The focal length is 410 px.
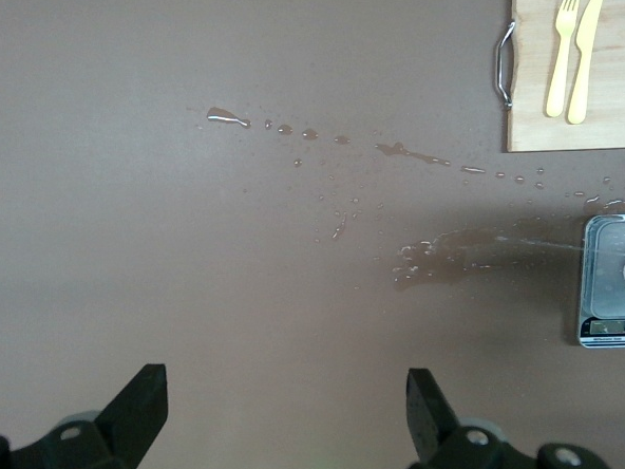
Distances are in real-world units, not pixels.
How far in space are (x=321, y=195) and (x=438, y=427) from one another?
50.5 cm

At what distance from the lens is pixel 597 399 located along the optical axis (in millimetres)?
650

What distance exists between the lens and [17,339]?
2.145 ft

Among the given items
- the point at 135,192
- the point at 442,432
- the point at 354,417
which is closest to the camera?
the point at 442,432

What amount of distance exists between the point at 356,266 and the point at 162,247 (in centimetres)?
29.8

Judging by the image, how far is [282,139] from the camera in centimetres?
59.4

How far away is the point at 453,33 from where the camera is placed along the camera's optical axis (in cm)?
56.4

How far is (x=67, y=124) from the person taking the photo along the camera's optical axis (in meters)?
0.596

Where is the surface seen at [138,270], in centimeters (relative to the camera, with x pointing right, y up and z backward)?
(-26.9, -5.6, -63.1)

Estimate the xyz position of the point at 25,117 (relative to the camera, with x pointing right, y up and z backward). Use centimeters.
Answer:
(-42.0, 17.1, -59.5)

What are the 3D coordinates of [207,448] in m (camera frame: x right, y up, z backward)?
(-0.176, -0.358, -0.679)

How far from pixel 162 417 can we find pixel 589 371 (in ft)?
2.349

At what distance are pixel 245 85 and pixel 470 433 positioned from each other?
1.841 ft

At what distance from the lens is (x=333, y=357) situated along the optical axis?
64.8 cm

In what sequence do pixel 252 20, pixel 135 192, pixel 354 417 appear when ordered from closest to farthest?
pixel 252 20 → pixel 135 192 → pixel 354 417

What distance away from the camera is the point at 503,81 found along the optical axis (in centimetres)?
56.8

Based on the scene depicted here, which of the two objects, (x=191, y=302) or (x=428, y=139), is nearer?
(x=428, y=139)

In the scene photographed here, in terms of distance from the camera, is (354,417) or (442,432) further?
(354,417)

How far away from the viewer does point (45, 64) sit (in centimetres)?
58.3

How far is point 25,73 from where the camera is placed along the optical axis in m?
0.585

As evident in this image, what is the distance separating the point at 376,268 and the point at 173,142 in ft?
1.163

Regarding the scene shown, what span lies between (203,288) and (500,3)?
591mm

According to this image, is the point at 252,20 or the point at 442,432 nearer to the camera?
the point at 442,432
